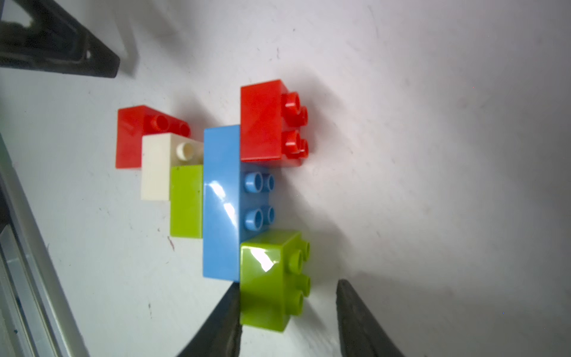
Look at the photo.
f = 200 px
Q1. What is the distance between point [489, 342] and point [428, 321], measured point to point (cm)?
A1. 2.2 cm

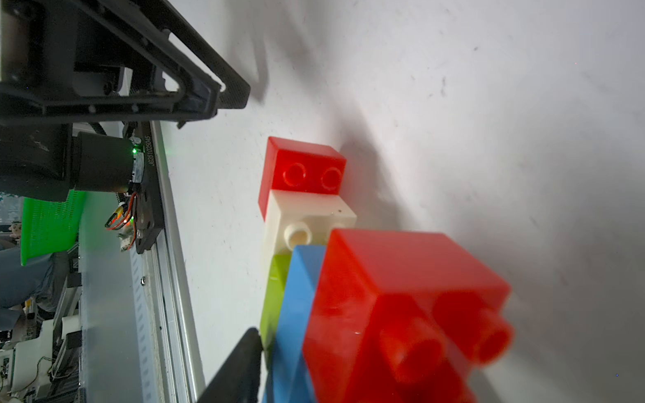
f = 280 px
Q2. What is the distance between point [504, 200] and point [283, 355], measured point to point (cm)?
A2. 7.9 cm

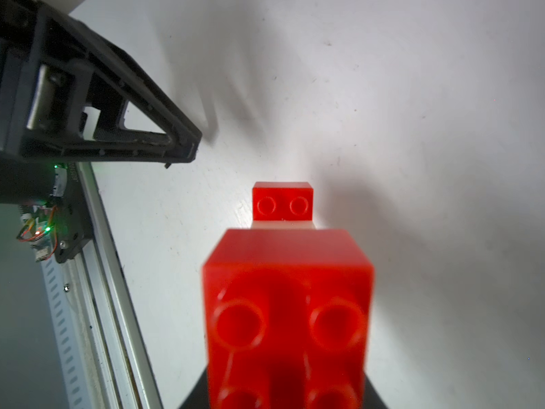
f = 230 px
Q3. What is the distance between point [487, 57] and point [380, 350], measured point to point (cm)?
A3. 17.3 cm

